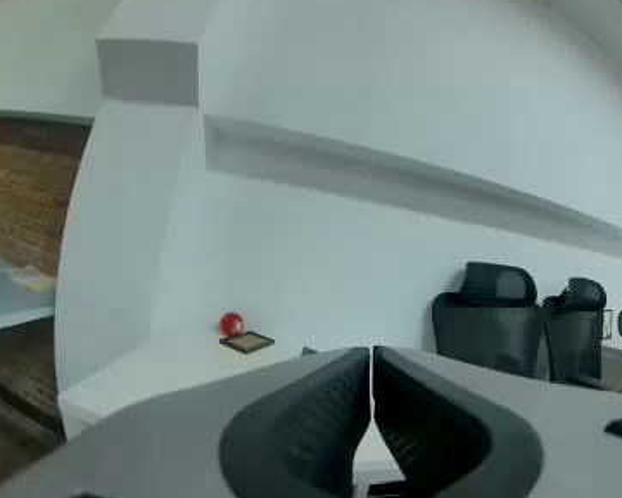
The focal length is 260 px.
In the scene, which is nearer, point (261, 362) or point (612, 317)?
point (261, 362)

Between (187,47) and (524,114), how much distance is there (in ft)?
4.778

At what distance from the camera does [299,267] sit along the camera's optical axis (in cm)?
102.8

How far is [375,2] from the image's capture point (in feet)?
2.930

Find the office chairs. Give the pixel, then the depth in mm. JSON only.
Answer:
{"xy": [510, 320], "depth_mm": 900}

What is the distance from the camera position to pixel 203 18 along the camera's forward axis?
68.3cm

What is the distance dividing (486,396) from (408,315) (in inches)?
41.99

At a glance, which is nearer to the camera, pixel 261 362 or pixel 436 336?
pixel 261 362

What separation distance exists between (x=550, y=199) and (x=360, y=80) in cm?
104.9

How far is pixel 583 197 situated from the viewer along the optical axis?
34.87 inches

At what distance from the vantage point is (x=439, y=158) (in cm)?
88.4

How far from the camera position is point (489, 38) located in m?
0.903

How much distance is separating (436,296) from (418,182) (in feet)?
1.675

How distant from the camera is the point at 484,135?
88.6 cm

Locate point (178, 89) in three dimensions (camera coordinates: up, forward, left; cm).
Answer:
(53.4, 80.2, 48.6)

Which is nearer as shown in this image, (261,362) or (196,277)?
(261,362)

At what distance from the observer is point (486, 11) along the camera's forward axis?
0.912 meters

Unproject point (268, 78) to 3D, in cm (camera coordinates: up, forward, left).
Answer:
(62.5, 87.3, 18.4)
